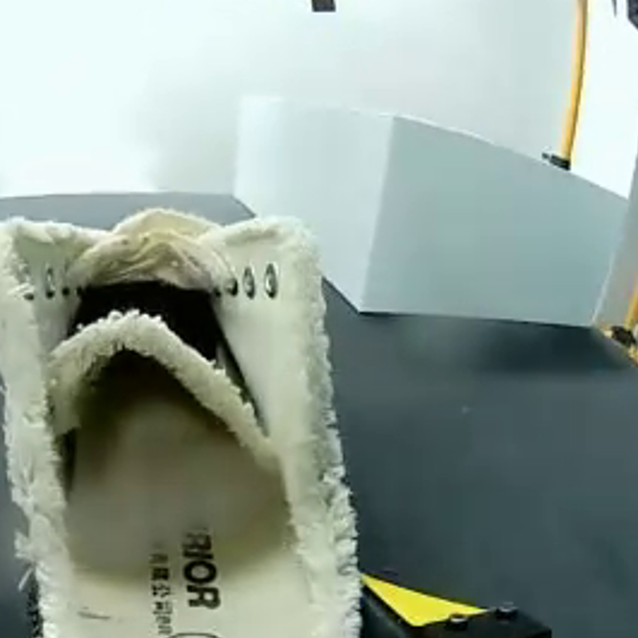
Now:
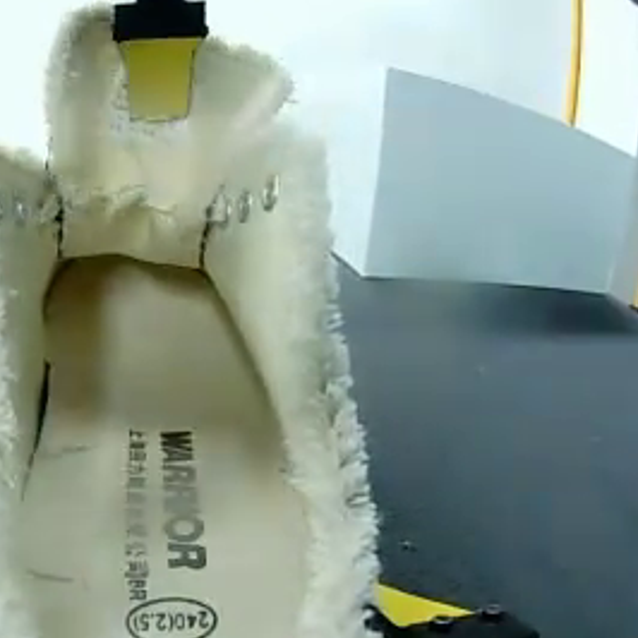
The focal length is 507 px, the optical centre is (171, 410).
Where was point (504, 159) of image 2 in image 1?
[500, 202]
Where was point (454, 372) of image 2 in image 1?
[440, 411]
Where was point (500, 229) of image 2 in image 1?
[491, 267]
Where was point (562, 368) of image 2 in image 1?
[542, 405]
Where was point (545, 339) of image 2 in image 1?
[528, 376]
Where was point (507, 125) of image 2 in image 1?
[504, 170]
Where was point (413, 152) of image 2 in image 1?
[413, 195]
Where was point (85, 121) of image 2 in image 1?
moved
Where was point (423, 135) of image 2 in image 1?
[423, 179]
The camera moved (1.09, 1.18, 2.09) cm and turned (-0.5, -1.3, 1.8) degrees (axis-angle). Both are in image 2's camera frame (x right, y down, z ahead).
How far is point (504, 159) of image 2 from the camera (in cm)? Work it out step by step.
In image 1: (500, 202)
Lens distortion: too large to triangulate
Estimated depth ≈ 26.2 cm
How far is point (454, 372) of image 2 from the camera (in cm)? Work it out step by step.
In image 1: (440, 411)
Lens distortion: too large to triangulate
Estimated depth ≈ 21.4 cm
